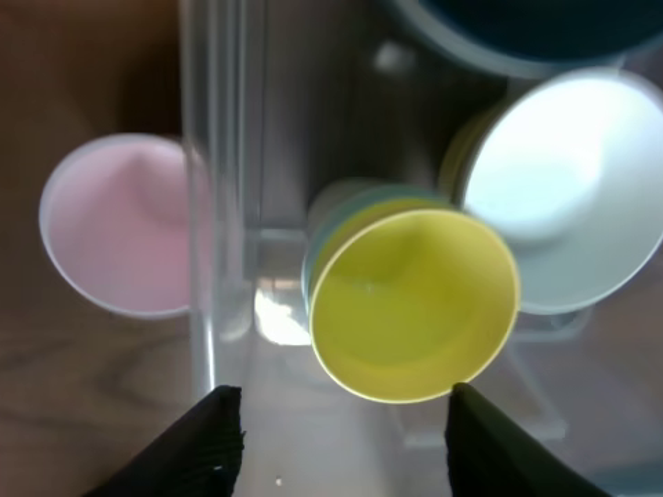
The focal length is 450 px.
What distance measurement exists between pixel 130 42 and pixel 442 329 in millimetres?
210

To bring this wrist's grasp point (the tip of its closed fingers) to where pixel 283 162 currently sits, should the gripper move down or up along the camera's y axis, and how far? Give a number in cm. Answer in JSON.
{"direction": "up", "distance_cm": 8.4}

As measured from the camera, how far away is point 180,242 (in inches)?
10.19

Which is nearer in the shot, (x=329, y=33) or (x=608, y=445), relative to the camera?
(x=329, y=33)

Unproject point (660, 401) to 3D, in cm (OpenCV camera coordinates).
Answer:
(28.2, 13.1, 37.8)

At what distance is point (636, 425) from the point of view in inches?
15.17

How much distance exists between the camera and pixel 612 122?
24.6 centimetres

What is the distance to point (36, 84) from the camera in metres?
0.229

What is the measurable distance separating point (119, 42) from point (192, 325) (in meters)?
0.168

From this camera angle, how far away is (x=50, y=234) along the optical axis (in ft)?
0.576

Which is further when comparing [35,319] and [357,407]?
[357,407]

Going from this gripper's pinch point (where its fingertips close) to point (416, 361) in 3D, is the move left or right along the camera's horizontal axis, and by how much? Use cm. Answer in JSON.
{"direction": "right", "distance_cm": 3.7}

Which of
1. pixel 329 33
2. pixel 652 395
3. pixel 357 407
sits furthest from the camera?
pixel 652 395

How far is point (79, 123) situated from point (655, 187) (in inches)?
12.35

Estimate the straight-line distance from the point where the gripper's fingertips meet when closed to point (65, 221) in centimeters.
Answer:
14.5

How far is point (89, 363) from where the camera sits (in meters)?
0.289

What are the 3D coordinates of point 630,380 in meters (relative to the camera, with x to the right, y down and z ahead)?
(0.247, 0.109, 0.365)

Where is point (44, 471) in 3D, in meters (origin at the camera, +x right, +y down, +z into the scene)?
(-0.202, 0.157, 0.313)

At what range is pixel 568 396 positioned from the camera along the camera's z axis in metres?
0.362

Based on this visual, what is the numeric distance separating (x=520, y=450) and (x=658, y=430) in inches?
17.28

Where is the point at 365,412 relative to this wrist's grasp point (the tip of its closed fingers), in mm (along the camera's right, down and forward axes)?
(26, 89, 240)

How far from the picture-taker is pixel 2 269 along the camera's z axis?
0.260 m

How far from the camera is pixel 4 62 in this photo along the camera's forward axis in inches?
8.82

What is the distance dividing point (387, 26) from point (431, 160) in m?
0.080

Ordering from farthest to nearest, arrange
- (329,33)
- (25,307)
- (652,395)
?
1. (652,395)
2. (25,307)
3. (329,33)

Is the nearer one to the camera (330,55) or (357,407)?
(330,55)

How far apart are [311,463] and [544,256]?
23.0 cm
